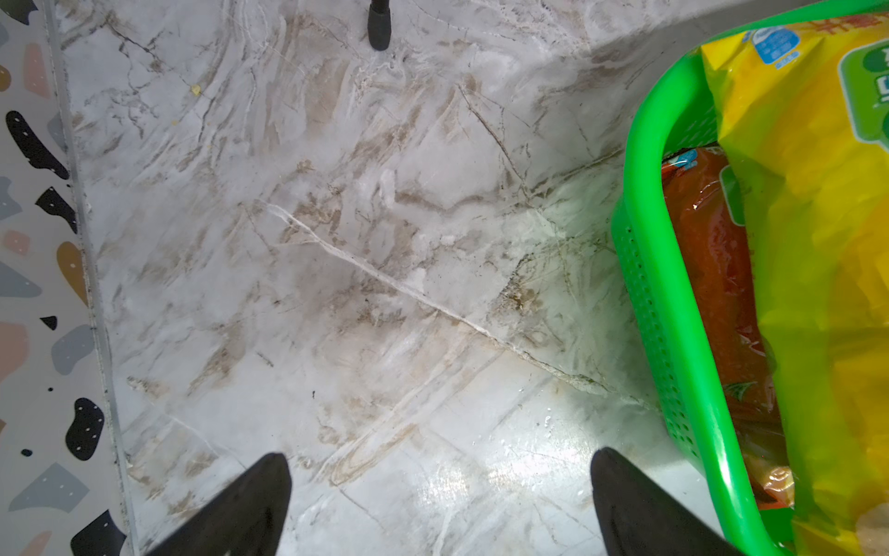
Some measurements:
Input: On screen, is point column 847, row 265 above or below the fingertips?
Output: above
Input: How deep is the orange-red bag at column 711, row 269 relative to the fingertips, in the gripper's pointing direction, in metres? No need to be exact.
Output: roughly 0.11 metres
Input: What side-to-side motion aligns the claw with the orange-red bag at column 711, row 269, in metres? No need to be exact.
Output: right 0.16 metres
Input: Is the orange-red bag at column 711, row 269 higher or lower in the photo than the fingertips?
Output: higher
